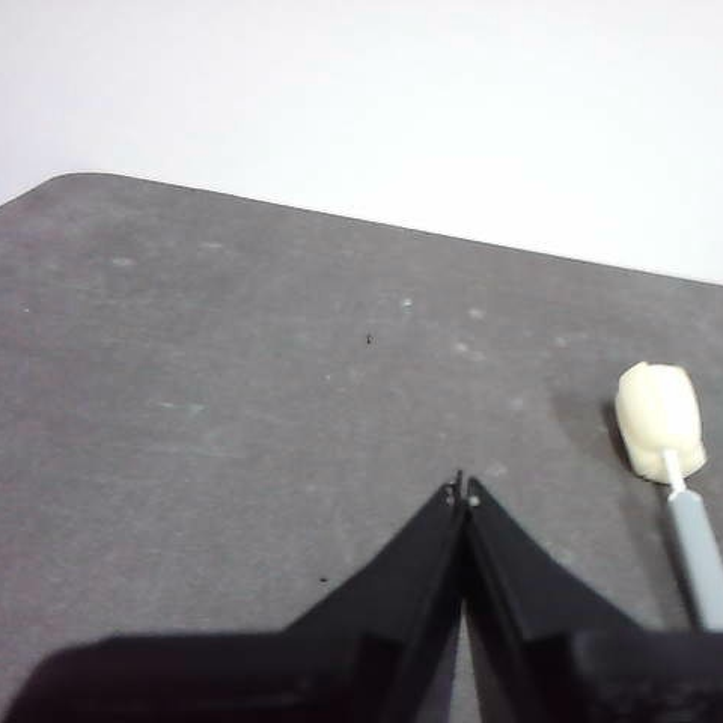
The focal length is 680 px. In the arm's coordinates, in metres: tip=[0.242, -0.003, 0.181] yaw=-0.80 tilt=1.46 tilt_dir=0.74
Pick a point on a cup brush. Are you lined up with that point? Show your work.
Cup brush: at (665, 454)
Spot straight below the gripper: below the picture
Gap right in the picture ≈ 0.167 m
Gap up in the picture ≈ 0.265 m
Picture right, in the arm's axes = (cos(yaw), sin(yaw)) = (cos(-0.80), sin(-0.80)) = (0.697, -0.717)
Picture up, in the arm's axes = (-sin(yaw), cos(yaw)) = (0.717, 0.697)
Move = gap right × picture right + gap up × picture up = 0.167 × (0.697, -0.717) + 0.265 × (0.717, 0.697) = (0.306, 0.065) m
Goal = tip + move = (0.242, -0.003) + (0.306, 0.065) = (0.548, 0.062) m
Length of the move = √(0.306² + 0.065²) = 0.313 m
Lined up (within 0.02 m)? 0.313 ≥ 0.02, so no
